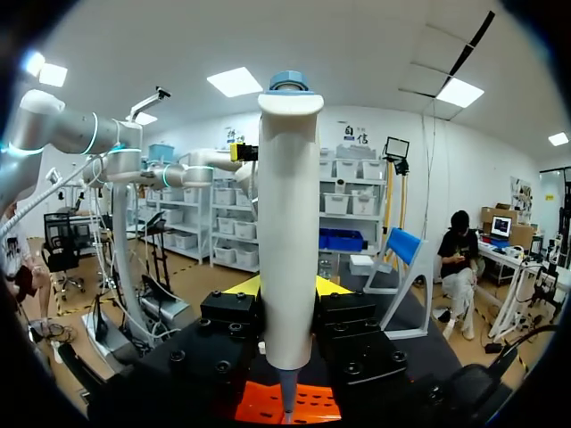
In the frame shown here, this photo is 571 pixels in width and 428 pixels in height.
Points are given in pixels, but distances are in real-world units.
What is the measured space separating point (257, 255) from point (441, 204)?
9.560 ft

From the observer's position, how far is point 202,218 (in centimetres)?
292.7

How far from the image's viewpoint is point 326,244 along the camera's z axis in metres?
2.139

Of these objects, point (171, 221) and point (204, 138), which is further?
point (204, 138)

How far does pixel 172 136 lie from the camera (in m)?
3.499

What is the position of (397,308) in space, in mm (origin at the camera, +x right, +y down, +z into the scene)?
(365, 340, 492)

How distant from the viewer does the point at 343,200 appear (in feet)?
6.721

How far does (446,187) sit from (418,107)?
132.6 centimetres

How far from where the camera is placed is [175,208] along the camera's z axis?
130.95 inches

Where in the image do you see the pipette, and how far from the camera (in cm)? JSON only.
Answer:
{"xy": [289, 222], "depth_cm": 9.9}

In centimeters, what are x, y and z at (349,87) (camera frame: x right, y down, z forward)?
(80.6, -161.9, 206.6)

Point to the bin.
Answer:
(259, 406)

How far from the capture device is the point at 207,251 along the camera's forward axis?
2875 millimetres

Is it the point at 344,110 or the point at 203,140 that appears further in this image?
the point at 203,140

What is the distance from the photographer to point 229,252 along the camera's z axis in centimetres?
248.5

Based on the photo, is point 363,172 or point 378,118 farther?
point 378,118

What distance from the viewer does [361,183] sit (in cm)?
205.2

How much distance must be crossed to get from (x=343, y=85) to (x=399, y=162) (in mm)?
1248

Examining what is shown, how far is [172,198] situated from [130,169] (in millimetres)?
2947
